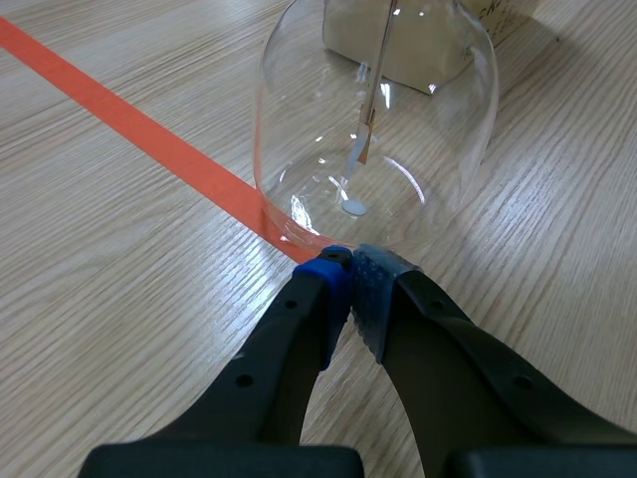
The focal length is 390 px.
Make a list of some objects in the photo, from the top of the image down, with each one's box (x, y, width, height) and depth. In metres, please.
beige box: [322, 0, 216, 94]; 0.237 m
red tape strip: [0, 17, 313, 245]; 0.196 m

